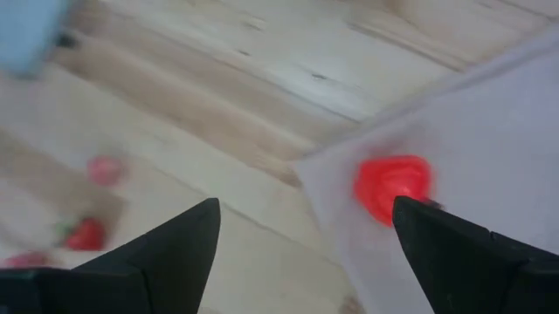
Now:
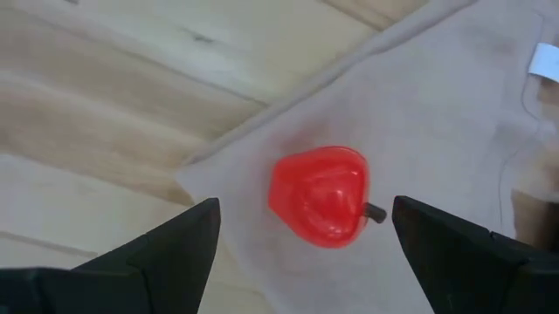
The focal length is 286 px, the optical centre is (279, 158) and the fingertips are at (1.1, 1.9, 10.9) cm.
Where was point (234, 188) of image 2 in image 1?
[330, 180]
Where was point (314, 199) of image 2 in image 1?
[385, 192]
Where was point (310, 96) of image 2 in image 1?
[394, 118]
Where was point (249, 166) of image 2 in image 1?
[342, 165]
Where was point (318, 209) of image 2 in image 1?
[388, 200]
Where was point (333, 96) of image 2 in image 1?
[413, 120]
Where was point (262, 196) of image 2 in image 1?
[351, 187]
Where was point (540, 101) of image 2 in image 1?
out of view
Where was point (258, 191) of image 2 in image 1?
[347, 185]
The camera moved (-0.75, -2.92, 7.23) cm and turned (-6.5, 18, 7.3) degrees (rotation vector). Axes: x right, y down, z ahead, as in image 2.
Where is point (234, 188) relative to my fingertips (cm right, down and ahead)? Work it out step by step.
In image 1: (330, 180)
Lens distortion: small
Corrected for the turn = (330, 180) rotated by (6.5, -18, -7.3) degrees = (240, 146)
Parallax in y = 146 − 188 = -42 px
Pixels from centre = 146 − 158 = -12 px
Depth = (focal length × move down − pixels from centre × move ahead) ÷ parallax = (286 × (-2.92) − (-12) × 7.23) ÷ (-42) = (-835.12 − (-86.76)) ÷ (-42) = -748.36 ÷ (-42) = 17.8 cm
Right of the camera = (x − centre x) × depth ÷ focal length = (234 − 279) × 17.8 ÷ 286 = -2.8 cm
Down from the camera = (y − centre y) × depth ÷ focal length = (188 − 158) × 17.8 ÷ 286 = 1.9 cm
From the fingertips = (right, down, depth) − fingertips = (-2.8, 1.9, 17.8) − (1.1, 1.9, 10.9) = (-3.9, 0.0, 6.9) cm
Between the fingers? no
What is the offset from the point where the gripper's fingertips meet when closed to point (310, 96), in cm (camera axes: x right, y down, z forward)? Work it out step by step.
In image 1: (394, 118)
Lens distortion: small
Corrected for the turn = (394, 118) rotated by (6.5, -18, -7.3) degrees = (293, 80)
Parallax in x = 293 − 310 = -17 px
Pixels from centre = 293 − 279 = 14 px
Depth = (focal length × move right − pixels from centre × move ahead) ÷ parallax = (286 × (-0.75) − 14 × 7.23) ÷ (-17) = (-214.5 − 101.22) ÷ (-17) = -315.72 ÷ (-17) = 18.6 cm
Right of the camera = (x − centre x) × depth ÷ focal length = (310 − 279) × 18.6 ÷ 286 = 2.0 cm
Down from the camera = (y − centre y) × depth ÷ focal length = (96 − 158) × 18.6 ÷ 286 = -4.0 cm
From the fingertips = (right, down, depth) − fingertips = (2.0, -4.0, 18.6) − (1.1, 1.9, 10.9) = (0.9, -5.9, 7.7) cm
Between the fingers? no
